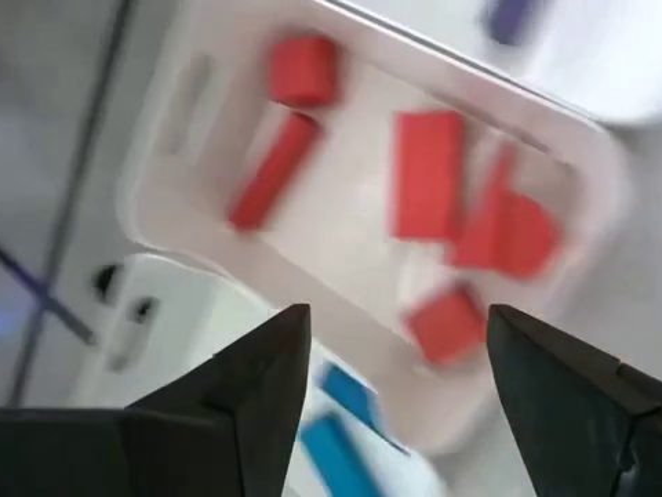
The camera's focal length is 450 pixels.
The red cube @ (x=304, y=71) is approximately 1.5 in in width.
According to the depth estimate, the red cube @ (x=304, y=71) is 9.1 in from the camera.
